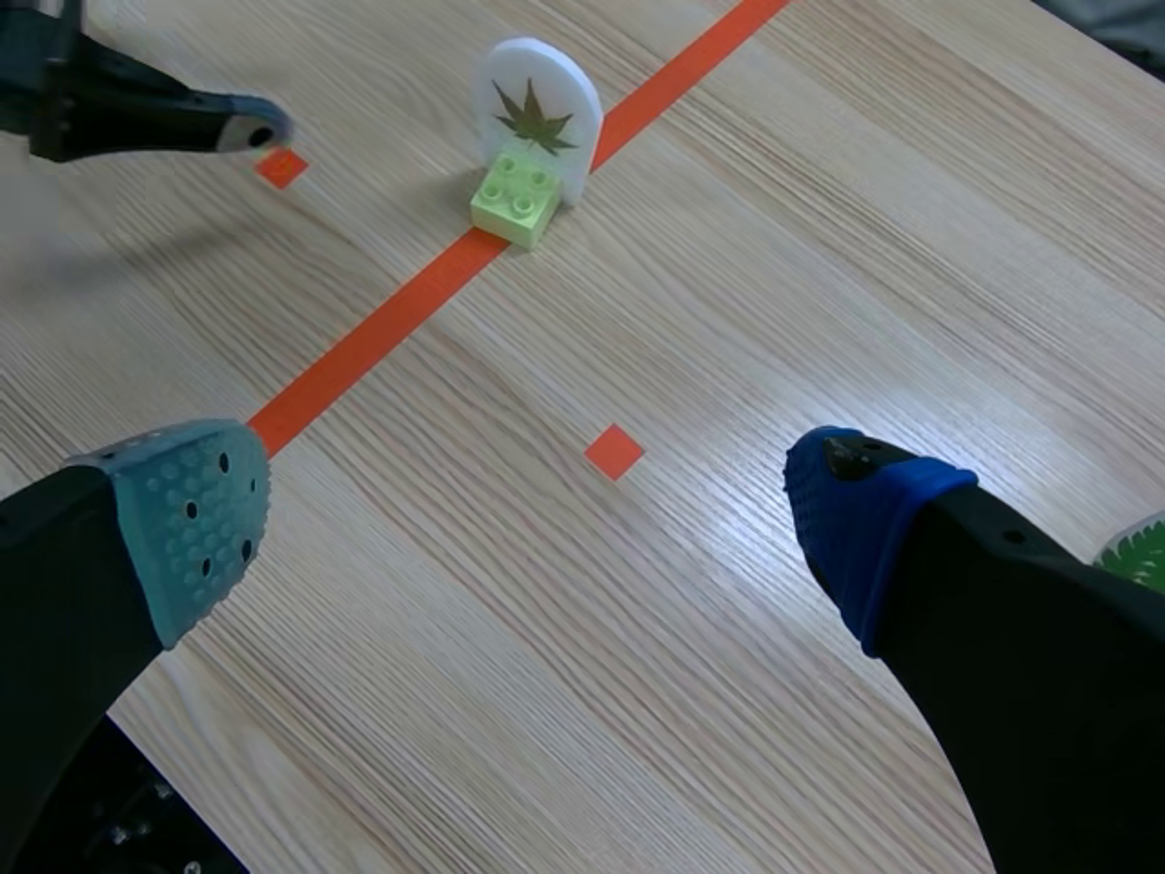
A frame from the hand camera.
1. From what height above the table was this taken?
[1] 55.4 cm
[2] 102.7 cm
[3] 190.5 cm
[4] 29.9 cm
4
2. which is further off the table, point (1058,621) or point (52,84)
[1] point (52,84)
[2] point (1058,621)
2
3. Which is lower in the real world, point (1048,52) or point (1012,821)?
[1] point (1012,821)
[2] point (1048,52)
2
